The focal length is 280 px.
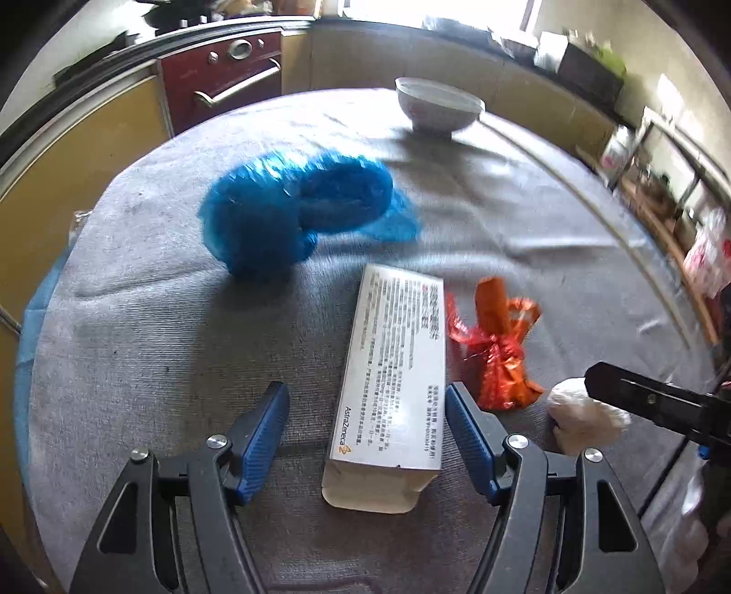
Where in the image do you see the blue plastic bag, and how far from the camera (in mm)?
(293,213), 123 mm

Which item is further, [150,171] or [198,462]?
[150,171]

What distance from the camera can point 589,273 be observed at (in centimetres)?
20.5

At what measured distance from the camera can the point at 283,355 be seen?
13.8 centimetres

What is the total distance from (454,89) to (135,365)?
461 mm

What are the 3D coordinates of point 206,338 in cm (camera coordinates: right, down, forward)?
(-8.7, 1.3, 13.7)

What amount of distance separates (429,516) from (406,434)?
4.7 centimetres

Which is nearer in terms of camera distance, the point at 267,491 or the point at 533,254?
the point at 267,491

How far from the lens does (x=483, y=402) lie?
4.60 inches

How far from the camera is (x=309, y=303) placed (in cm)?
15.5

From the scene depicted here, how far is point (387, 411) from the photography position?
112 mm

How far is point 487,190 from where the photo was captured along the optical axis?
241 millimetres

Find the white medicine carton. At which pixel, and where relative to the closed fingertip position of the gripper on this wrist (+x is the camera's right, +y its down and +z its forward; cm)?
(395, 370), offset (1.4, -1.0, -0.9)

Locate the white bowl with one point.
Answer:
(437, 108)

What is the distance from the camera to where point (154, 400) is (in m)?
0.11

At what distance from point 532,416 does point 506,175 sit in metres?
0.27

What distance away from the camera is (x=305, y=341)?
14.3 centimetres

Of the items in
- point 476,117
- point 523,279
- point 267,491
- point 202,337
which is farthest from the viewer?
point 476,117

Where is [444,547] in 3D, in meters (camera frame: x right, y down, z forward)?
(0.038, 0.112, 0.096)

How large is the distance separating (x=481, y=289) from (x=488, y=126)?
16.20 inches
